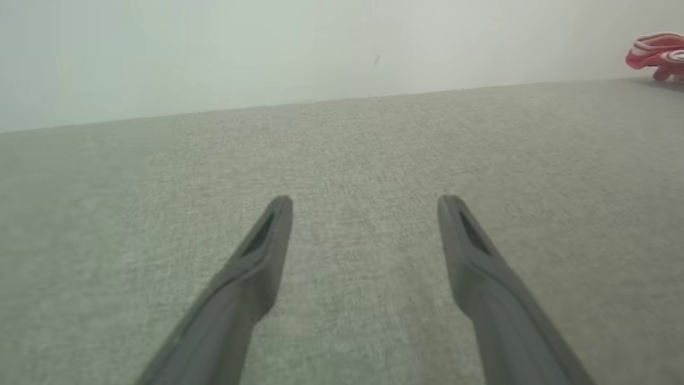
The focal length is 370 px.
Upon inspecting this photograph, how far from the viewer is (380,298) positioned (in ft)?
0.404

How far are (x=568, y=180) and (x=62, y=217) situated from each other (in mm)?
248

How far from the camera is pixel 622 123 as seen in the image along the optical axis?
24.7 centimetres

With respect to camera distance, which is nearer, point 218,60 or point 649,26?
point 218,60

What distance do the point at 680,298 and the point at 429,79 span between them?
44.5 cm

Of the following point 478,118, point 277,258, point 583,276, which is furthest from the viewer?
point 478,118

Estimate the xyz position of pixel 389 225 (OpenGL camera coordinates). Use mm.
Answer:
(21, -14, -154)

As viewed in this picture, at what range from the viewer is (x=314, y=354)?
0.354ft

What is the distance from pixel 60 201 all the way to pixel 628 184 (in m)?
0.287

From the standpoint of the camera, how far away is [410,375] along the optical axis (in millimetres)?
101

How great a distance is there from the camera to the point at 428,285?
0.127m

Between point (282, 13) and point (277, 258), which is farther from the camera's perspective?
point (282, 13)

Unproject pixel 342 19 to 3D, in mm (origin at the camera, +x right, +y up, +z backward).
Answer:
(2, 212, -445)

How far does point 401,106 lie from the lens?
283 mm

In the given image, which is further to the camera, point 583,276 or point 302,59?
point 302,59

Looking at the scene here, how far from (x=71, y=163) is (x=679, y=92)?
1.660ft

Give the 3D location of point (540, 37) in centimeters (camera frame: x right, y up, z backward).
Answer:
(30.4, 23.7, -52.9)

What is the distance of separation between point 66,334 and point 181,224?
0.186 ft

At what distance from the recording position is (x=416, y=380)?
0.100 meters

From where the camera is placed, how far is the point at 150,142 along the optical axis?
0.783ft

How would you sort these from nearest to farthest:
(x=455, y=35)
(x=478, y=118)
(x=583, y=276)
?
(x=583, y=276)
(x=478, y=118)
(x=455, y=35)

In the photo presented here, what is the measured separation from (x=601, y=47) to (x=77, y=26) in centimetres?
73.6

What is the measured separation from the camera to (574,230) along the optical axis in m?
0.148
